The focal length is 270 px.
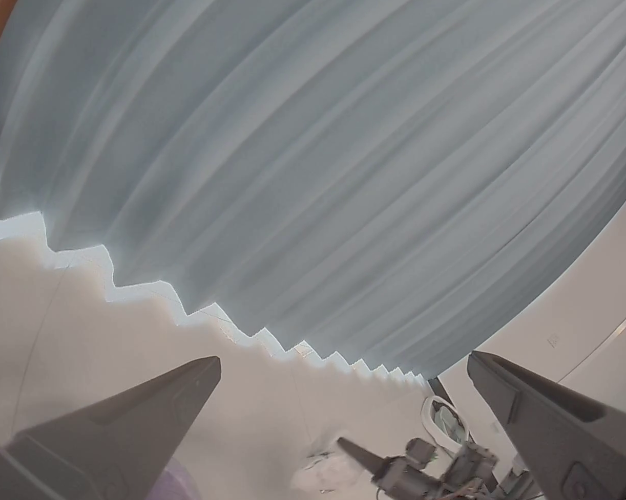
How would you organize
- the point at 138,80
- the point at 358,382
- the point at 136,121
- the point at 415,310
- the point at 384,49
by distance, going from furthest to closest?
the point at 358,382 > the point at 415,310 > the point at 384,49 > the point at 136,121 > the point at 138,80

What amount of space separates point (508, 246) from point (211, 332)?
123.4cm

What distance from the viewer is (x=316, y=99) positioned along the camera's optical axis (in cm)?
52.1

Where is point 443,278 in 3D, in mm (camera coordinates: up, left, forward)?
(-125, -538, 1016)

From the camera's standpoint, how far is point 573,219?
104.6 centimetres

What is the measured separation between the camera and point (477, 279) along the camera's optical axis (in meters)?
1.07

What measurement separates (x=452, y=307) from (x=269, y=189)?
1.04 meters

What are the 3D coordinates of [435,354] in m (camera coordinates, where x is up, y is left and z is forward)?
(-0.682, -0.767, 1.538)

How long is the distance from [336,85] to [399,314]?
0.93m

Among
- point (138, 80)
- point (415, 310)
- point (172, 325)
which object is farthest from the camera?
point (415, 310)

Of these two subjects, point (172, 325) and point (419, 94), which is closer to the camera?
point (419, 94)

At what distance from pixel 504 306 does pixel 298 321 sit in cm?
136.1

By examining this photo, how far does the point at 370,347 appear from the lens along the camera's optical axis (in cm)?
120.5

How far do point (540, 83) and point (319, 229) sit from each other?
2.620 ft

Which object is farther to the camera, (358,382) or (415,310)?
(358,382)

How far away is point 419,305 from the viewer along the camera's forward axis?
1.09m

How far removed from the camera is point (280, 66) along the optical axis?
0.43 metres

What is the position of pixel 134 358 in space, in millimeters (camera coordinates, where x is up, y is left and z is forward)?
(-269, 438, 566)

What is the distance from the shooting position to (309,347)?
1.16 meters

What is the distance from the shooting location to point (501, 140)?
2.144 ft

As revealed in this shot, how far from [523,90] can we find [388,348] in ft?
3.95

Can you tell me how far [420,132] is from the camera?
628 mm

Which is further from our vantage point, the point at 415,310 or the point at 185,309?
the point at 415,310
